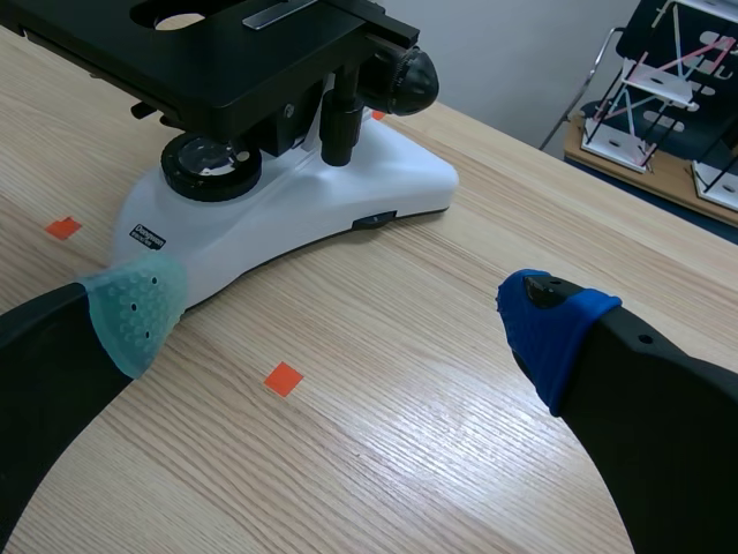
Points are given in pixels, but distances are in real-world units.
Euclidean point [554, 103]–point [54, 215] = 1.403 meters.
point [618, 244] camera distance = 0.449 meters.
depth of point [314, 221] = 0.346 meters.
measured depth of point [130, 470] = 0.259 meters.
